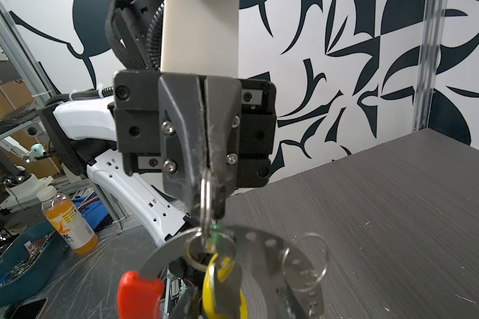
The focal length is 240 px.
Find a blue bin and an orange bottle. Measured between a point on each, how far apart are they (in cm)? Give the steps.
Blue bin: pixel (14, 291), depth ≈ 56.4 cm
Orange bottle: pixel (59, 210), depth ≈ 62.2 cm
Gap in the image plane ≈ 18.2 cm
Depth gap = 62.2 − 56.4 = 5.8 cm
Straight-line distance = √(gap in the image plane² + depth gap²) = √(18.2² + 5.8²) = 19.1 cm
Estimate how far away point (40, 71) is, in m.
0.569
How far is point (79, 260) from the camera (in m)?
0.662
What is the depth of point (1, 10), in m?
0.507
